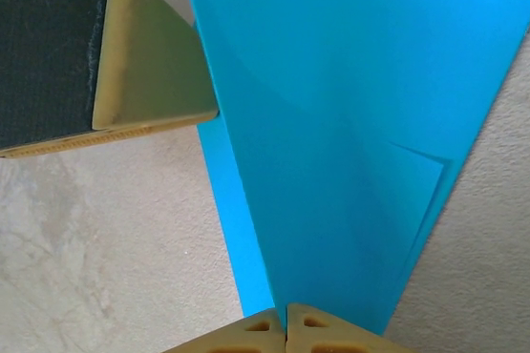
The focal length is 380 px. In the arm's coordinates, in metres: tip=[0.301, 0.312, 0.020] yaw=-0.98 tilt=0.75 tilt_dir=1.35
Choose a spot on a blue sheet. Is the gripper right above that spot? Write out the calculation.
Blue sheet: pixel (359, 71)
Spot straight below the gripper: (307, 314)
Offset right in the image ≈ 0.018 m
Offset up in the image ≈ 0.063 m
Image right, in the arm's axes = (cos(yaw), sin(yaw)) = (cos(-0.98), sin(-0.98)) = (0.557, -0.830)
Image up, in the arm's axes = (-sin(yaw), cos(yaw)) = (0.830, 0.557)
Move = offset right * image right + offset up * image up = 0.018 * (0.557, -0.830) + 0.063 * (0.830, 0.557) = (0.062, 0.020) m
Goal = tip + move = (0.301, 0.312) + (0.062, 0.020) = (0.363, 0.332) m
Distance to move = sqrt(0.062^2 + 0.020^2) = 0.065 m
Lined up (within 0.02 m)? 0.065 >= 0.02, so no
